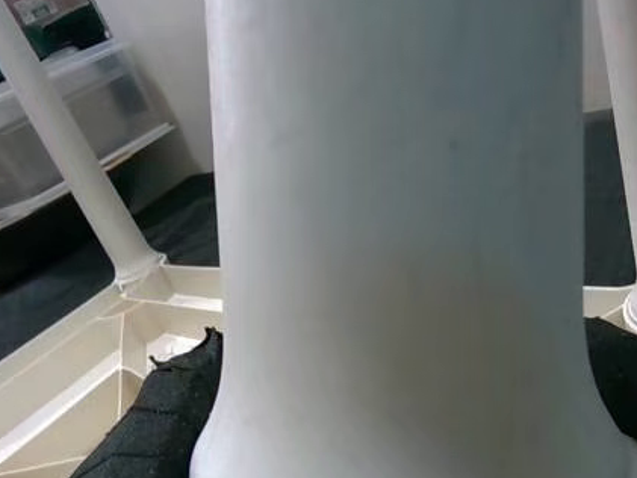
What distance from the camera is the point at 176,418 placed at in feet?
0.234

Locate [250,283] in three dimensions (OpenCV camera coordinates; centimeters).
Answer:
(-0.7, 0.4, 6.1)

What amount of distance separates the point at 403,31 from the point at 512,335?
0.030 metres

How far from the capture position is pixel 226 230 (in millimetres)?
65

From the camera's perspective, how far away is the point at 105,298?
48.8cm

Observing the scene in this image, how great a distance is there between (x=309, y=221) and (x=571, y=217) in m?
0.026

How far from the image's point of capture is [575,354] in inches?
2.33

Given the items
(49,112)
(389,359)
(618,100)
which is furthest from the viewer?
(49,112)

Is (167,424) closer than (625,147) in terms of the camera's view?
Yes

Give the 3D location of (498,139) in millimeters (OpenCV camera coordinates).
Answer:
(17, -9, 58)

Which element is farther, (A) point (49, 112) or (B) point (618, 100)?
(A) point (49, 112)

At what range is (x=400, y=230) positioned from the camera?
55mm

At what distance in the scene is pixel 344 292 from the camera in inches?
2.18

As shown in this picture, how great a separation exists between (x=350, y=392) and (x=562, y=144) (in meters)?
0.033

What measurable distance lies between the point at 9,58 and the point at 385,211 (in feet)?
1.822

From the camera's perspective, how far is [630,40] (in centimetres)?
19.9

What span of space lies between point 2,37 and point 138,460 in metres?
0.543

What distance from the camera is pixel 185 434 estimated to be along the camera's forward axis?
7.0cm

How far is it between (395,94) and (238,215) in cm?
1.9

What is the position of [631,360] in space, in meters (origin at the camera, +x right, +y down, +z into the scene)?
(0.039, 0.015, 0.074)

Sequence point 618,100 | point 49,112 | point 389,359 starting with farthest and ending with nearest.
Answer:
point 49,112 > point 618,100 > point 389,359

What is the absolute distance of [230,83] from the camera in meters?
0.062

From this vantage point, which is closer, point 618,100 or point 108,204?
point 618,100
